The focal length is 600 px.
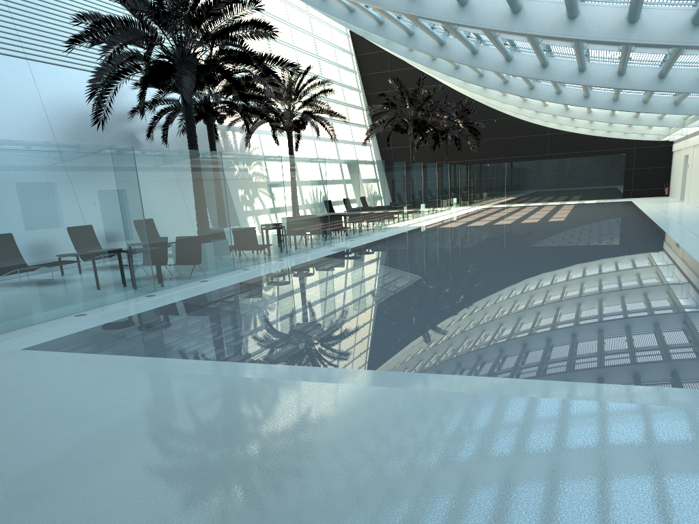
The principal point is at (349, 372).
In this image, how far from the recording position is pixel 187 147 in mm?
22603

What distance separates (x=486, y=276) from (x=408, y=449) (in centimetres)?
784

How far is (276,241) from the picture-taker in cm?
1577

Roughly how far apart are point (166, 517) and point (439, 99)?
138 feet

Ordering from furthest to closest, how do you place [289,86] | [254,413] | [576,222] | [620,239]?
[289,86]
[576,222]
[620,239]
[254,413]

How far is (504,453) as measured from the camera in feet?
12.6

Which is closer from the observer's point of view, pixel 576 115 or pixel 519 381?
pixel 519 381

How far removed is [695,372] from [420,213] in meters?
24.5

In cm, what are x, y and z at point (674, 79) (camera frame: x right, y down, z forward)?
(805, -727, 1475)

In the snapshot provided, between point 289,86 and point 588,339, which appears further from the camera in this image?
point 289,86

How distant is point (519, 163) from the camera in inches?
1504

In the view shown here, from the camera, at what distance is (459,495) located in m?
3.37

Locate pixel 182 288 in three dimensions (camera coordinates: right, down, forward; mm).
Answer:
(-3286, -1650, 11718)

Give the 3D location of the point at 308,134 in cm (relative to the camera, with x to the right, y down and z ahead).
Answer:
(-221, -1297, 3243)

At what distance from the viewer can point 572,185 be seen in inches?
1475

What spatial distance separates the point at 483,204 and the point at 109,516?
39.7 meters

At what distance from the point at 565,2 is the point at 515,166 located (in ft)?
102

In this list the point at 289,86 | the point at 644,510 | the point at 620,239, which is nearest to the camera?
the point at 644,510

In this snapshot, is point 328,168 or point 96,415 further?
point 328,168

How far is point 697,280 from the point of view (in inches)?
375

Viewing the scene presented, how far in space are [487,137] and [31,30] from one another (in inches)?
1170

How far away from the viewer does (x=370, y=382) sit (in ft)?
18.0

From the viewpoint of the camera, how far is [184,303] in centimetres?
1030
